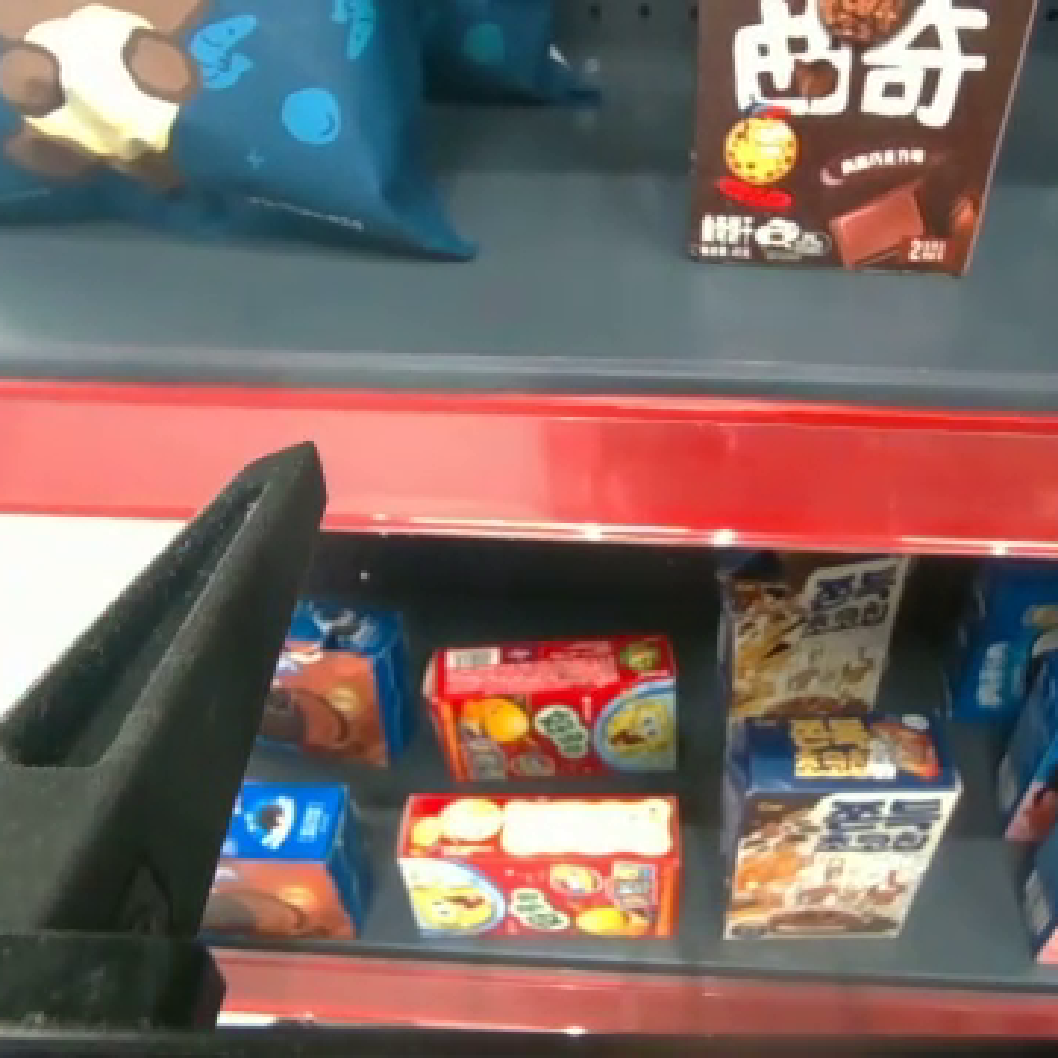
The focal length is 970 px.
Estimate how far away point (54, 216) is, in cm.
34.3
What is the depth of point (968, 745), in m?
0.670
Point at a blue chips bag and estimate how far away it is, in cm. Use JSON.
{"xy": [204, 116], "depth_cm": 28.6}
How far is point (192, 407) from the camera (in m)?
0.283
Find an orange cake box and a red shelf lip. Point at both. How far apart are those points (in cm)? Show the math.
Orange cake box: at (524, 865), depth ≈ 52.6 cm
Red shelf lip: at (459, 465), depth ≈ 28.1 cm
Gap across the image ≈ 19.9 cm
Depth gap = 52.6 - 28.1 = 24.5 cm
Total distance = sqrt(gap across the image^2 + depth gap^2) = sqrt(19.9^2 + 24.5^2) = 31.6 cm
